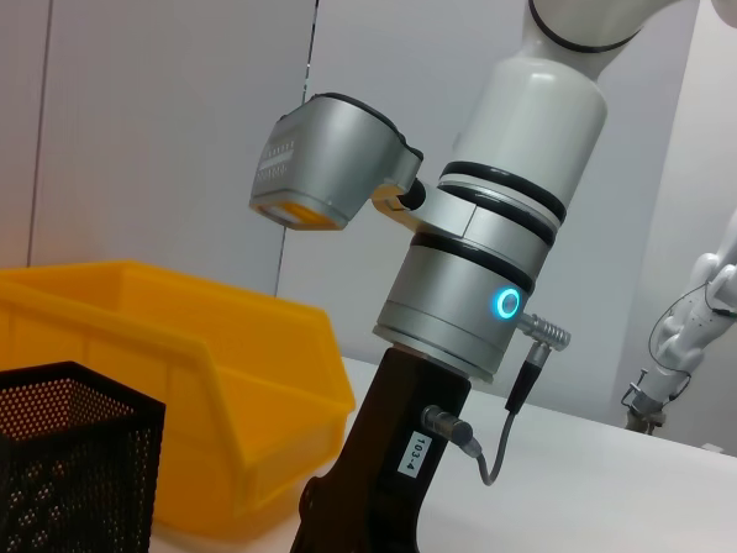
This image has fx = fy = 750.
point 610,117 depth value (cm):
80
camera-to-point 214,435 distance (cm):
41
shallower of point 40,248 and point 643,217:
point 40,248
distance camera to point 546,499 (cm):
57
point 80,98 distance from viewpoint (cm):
53
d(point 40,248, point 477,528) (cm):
36
